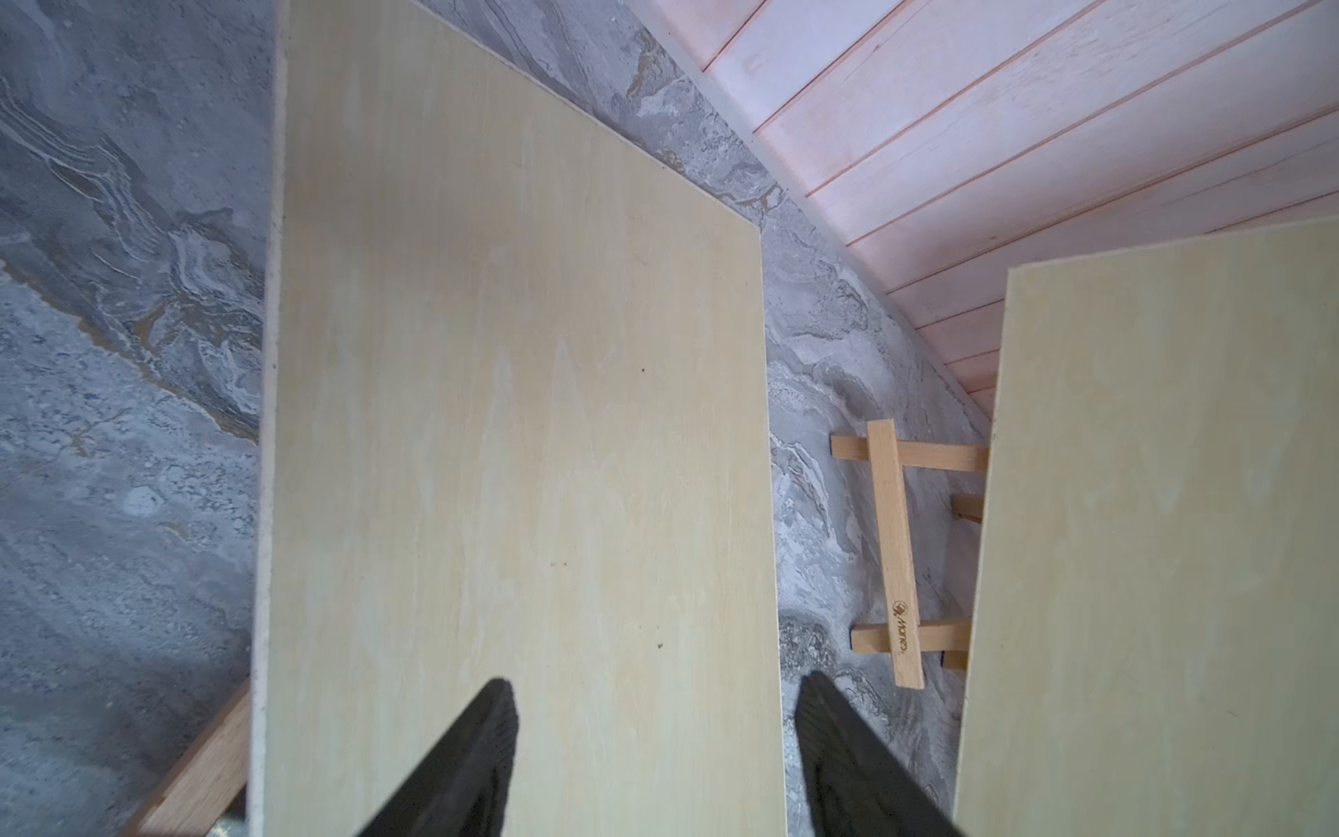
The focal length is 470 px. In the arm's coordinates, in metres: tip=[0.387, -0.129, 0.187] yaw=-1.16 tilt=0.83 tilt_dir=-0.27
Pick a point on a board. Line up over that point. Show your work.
Board: at (518, 472)
Where the gripper would land: (496, 600)
Gap right in the image ≈ 0.007 m
Gap up in the image ≈ 0.048 m
Image right, in the arm's axes = (cos(yaw), sin(yaw)) = (cos(-1.16), sin(-1.16)) = (0.399, -0.917)
Image up, in the arm's axes = (-sin(yaw), cos(yaw)) = (0.917, 0.399)
Move = gap right × image right + gap up × image up = 0.007 × (0.399, -0.917) + 0.048 × (0.917, 0.399) = (0.047, 0.013) m
Goal = tip + move = (0.387, -0.129) + (0.047, 0.013) = (0.434, -0.116) m
Distance to move = √(0.047² + 0.013²) = 0.049 m
Lined up to begin with (within 0.02 m)? 0.049 ≥ 0.02, so no
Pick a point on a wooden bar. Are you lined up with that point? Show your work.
Wooden bar: at (202, 786)
Where the gripper would land: (496, 600)
Gap right in the image ≈ -0.085 m
Gap up in the image ≈ -0.047 m
Image right, in the arm's axes = (cos(yaw), sin(yaw)) = (cos(-1.16), sin(-1.16)) = (0.399, -0.917)
Image up, in the arm's axes = (-sin(yaw), cos(yaw)) = (0.917, 0.399)
Move = gap right × image right + gap up × image up = -0.085 × (0.399, -0.917) + (-0.047) × (0.917, 0.399) = (-0.077, 0.059) m
Goal = tip + move = (0.387, -0.129) + (-0.077, 0.059) = (0.310, -0.070) m
Distance to move = √((-0.077)² + 0.059²) = 0.097 m
Lined up (within 0.02 m)? 0.097 ≥ 0.02, so no
